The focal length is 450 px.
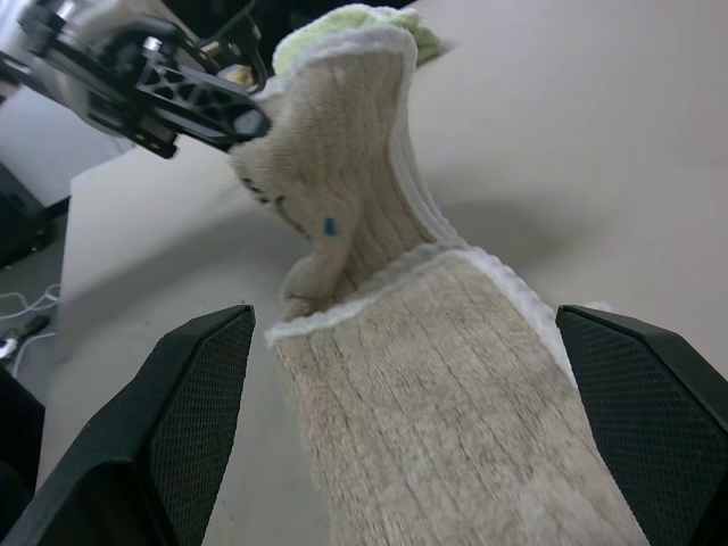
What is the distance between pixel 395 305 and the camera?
210 millimetres

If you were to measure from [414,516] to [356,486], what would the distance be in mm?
25

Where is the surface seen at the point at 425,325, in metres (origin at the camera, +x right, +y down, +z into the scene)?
(0.029, 0.023, 0.194)

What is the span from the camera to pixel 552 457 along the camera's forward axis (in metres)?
0.14

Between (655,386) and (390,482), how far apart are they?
10.1cm

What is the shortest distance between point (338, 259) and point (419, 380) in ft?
0.27

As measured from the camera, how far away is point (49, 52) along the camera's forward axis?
0.655 feet

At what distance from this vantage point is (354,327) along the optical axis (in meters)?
0.21

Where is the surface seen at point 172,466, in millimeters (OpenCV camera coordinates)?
(-26, 27, 61)

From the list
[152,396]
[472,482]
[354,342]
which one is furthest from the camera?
[354,342]

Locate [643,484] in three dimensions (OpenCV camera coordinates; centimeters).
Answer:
(4.6, 3.4, 7.2)

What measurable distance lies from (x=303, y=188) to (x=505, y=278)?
0.10 metres

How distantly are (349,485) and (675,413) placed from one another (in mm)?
118

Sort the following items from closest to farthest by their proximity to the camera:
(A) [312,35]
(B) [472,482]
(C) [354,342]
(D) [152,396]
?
(D) [152,396] < (B) [472,482] < (C) [354,342] < (A) [312,35]

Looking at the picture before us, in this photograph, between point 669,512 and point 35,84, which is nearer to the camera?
point 669,512

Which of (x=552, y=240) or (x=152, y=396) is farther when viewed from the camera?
(x=552, y=240)

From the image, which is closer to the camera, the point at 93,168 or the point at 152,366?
the point at 152,366

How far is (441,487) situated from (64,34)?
24.5cm

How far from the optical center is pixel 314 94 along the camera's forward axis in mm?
185

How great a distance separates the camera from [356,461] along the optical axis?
0.16 meters

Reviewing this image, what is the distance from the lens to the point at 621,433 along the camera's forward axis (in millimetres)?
78

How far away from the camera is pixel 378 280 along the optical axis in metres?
0.23

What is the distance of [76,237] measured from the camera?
0.42 m
